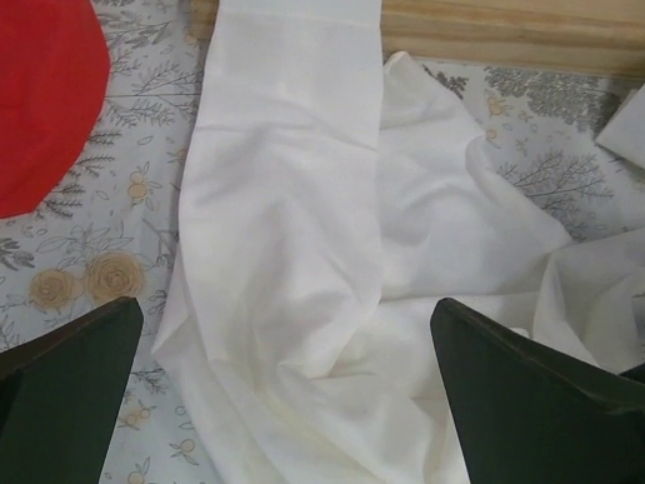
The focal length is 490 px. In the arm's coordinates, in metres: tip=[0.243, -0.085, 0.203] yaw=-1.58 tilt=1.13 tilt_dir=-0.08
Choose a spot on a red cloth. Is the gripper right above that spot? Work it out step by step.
Red cloth: pixel (0, 50)
Spot straight below the gripper: (251, 336)
Error right in the image ~ -0.173 m
Error up in the image ~ 0.190 m
Image right, in the arm's axes = (cos(yaw), sin(yaw)) = (cos(-1.58), sin(-1.58)) = (-0.009, -1.000)
Image up, in the arm's axes = (-sin(yaw), cos(yaw)) = (1.000, -0.009)
Move = error right * image right + error up * image up = -0.173 * (-0.009, -1.000) + 0.190 * (1.000, -0.009) = (0.192, 0.171) m
Target = tip + move = (0.243, -0.085) + (0.192, 0.171) = (0.435, 0.086) m
Distance to move = sqrt(0.192**2 + 0.171**2) = 0.257 m
Lined up (within 0.02 m)? 0.257 >= 0.02, so no
